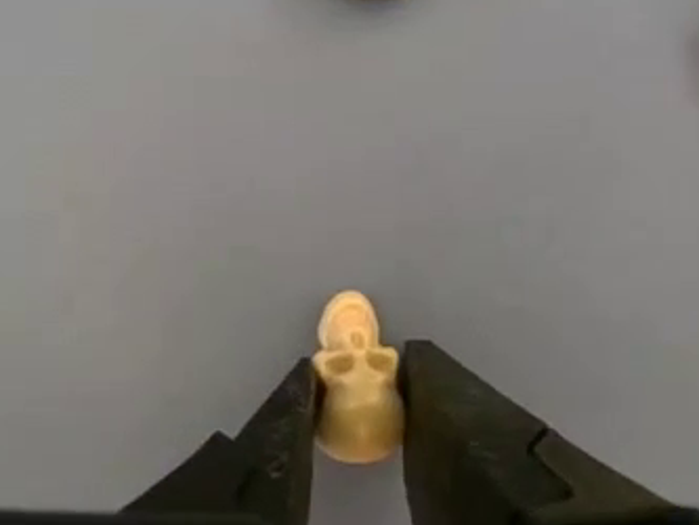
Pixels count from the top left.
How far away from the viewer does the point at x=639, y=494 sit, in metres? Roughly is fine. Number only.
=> 0.07
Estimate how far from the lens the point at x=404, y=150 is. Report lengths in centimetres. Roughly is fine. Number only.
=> 11
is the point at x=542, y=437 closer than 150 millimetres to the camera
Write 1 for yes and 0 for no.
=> 1
